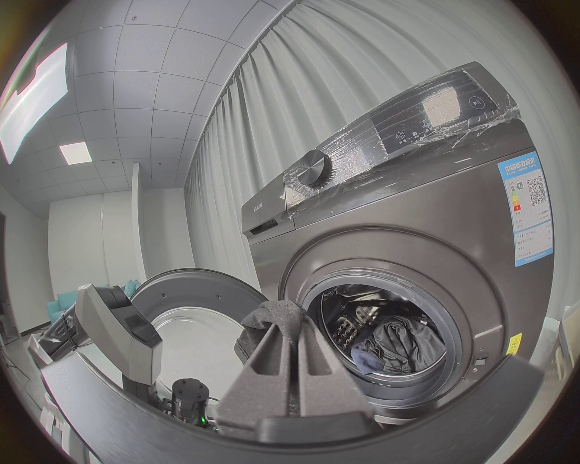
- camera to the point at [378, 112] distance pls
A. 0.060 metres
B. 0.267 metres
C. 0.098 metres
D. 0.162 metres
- D. 0.162 metres
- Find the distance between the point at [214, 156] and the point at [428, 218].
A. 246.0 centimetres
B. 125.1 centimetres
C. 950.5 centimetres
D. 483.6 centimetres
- A. 246.0 centimetres
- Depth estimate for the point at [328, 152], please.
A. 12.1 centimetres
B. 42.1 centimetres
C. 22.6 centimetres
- C. 22.6 centimetres
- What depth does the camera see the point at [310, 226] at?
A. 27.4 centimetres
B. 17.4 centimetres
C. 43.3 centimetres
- A. 27.4 centimetres
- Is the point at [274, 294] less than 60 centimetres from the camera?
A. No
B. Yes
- B. Yes
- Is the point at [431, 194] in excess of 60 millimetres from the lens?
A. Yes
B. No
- A. Yes
